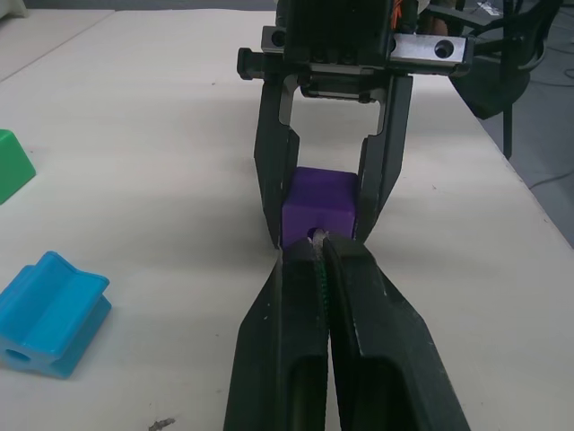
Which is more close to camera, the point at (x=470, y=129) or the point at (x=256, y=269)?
The point at (x=256, y=269).
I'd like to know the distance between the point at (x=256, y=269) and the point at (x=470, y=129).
Approx. 7.1 inches.
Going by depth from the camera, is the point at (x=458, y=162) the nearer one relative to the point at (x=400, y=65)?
No.
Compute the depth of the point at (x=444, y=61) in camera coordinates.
Approx. 4.8 inches.
